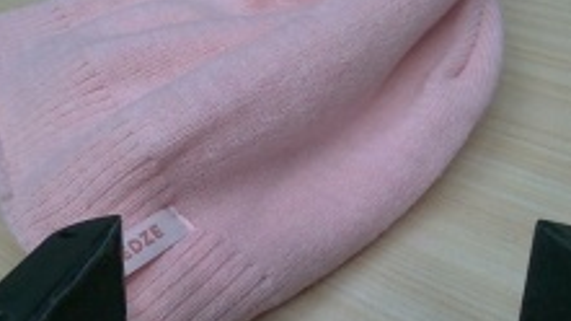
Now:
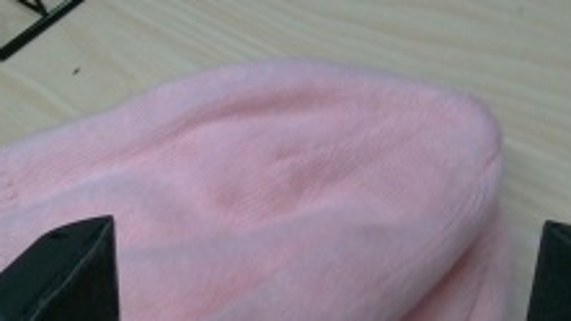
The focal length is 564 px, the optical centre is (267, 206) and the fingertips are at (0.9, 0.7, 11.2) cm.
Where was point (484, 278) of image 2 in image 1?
[482, 20]
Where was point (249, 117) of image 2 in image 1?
out of view
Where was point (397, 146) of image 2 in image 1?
out of view
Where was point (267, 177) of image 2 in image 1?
out of view
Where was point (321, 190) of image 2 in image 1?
out of view
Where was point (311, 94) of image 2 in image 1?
out of view
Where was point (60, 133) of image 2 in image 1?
out of view
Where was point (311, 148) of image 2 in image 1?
out of view
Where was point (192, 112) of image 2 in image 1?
out of view
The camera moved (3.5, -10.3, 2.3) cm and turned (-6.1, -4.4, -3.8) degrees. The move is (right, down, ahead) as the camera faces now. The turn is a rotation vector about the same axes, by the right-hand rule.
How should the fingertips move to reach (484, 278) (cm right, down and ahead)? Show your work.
Same point in image 1: (482, 20)
Lens distortion: small
Corrected for the turn = (482, 20) rotated by (6.1, 4.4, 3.8) degrees = (559, -40)
Disparity in y = -40 − 278 = -318 px
Pixels from centre = -40 − 206 = -246 px
Depth = (focal length × move down − pixels from centre × move ahead) ÷ disparity = (564 × (-10.3) − (-246) × 2.3) ÷ (-318) = (-5809.2 − (-565.8)) ÷ (-318) = -5243.4 ÷ (-318) = 16.5 cm
Right of the camera = (x − centre x) × depth ÷ focal length = (484 − 267) × 16.5 ÷ 564 = 6.3 cm
Down from the camera = (y − centre y) × depth ÷ focal length = (278 − 206) × 16.5 ÷ 564 = 2.1 cm
From the fingertips = (right, down, depth) − fingertips = (6.3, 2.1, 16.5) − (0.9, 0.7, 11.2) = (5.4, 1.4, 5.3) cm
Would the fingertips close on that exact spot? no
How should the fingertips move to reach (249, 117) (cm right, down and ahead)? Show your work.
Same point in image 1: out of view, so can't triangulate
Depth ≈ 20.2 cm
Right of the camera = (x − centre x) × depth ÷ focal length = (249 − 267) × 20.2 ÷ 564 = -0.6 cm
Down from the camera = (y − centre y) × depth ÷ focal length = (117 − 206) × 20.2 ÷ 564 = -3.2 cm
From the fingertips = (right, down, depth) − fingertips = (-0.6, -3.2, 20.2) − (0.9, 0.7, 11.2) = (-1.5, -3.9, 9.0) cm
Would the fingertips close on that exact spot? no
